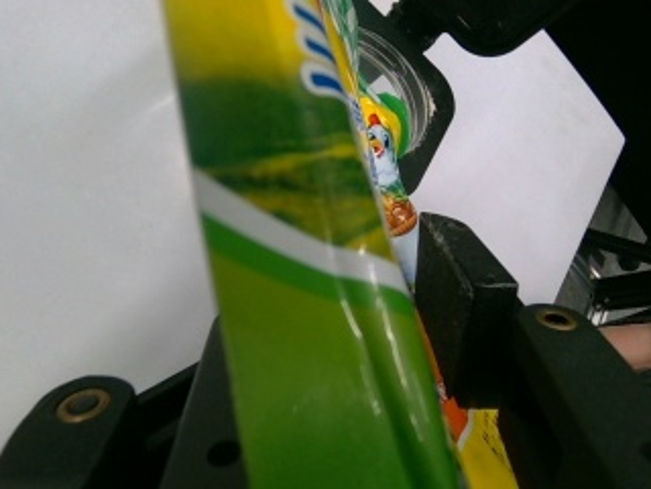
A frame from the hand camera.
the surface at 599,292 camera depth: 55.4 inches
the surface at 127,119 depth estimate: 8.2 inches
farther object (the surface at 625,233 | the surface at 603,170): the surface at 625,233
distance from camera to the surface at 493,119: 12.9 inches
